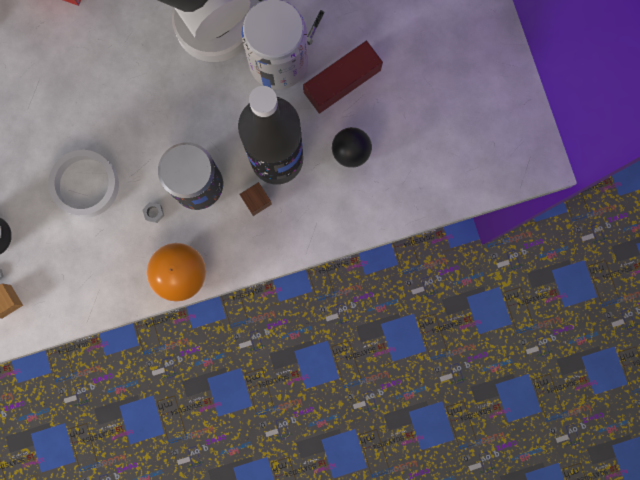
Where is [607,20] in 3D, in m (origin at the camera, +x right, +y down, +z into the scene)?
(0.326, -0.249, 0.940)

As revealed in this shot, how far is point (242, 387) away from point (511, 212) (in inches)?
28.33

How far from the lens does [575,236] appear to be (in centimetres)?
190.2

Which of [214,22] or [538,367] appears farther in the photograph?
[538,367]

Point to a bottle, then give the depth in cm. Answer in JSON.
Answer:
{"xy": [271, 136], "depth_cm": 97.0}

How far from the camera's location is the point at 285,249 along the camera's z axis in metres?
1.178

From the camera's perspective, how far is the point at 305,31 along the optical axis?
1092 millimetres

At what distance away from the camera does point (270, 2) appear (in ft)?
3.534

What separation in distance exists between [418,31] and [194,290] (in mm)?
497

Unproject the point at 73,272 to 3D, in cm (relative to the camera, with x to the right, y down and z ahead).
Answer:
(-34.8, 4.6, 117.4)

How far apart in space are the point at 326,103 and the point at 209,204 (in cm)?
21.8

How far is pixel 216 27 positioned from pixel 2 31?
34.7 centimetres

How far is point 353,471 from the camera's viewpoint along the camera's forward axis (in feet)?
6.041

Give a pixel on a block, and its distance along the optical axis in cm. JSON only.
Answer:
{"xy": [342, 77], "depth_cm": 116.3}

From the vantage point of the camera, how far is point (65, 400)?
185.8 cm

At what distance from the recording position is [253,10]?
107.6 cm

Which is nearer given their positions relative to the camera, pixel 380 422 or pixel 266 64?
pixel 266 64

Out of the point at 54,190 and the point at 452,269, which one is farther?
the point at 452,269

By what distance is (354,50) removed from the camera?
1168mm
